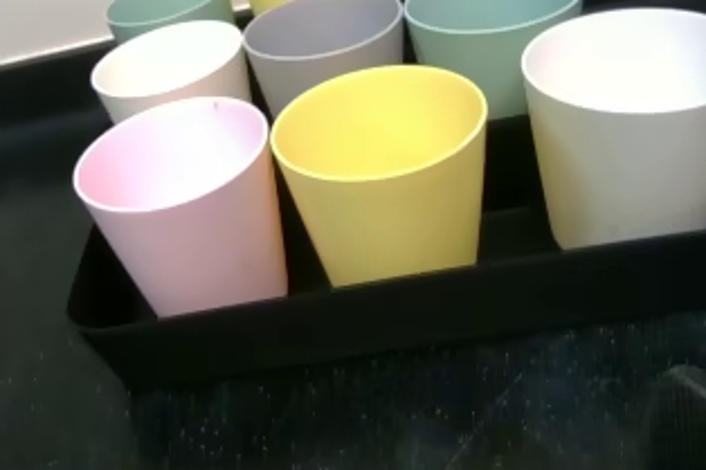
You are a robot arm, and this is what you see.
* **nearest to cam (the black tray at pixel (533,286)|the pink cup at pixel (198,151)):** The black tray
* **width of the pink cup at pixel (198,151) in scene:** 67 mm
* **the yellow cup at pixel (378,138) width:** 66 mm
